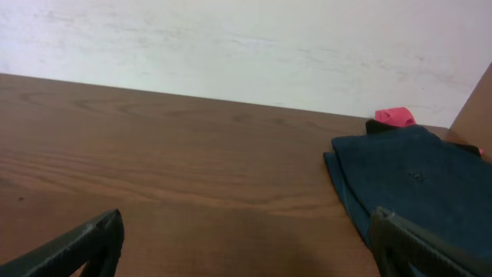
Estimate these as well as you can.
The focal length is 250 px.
Is the navy cloth located at 400,171 within a radius of 30 inches around the gripper fingertips?

yes

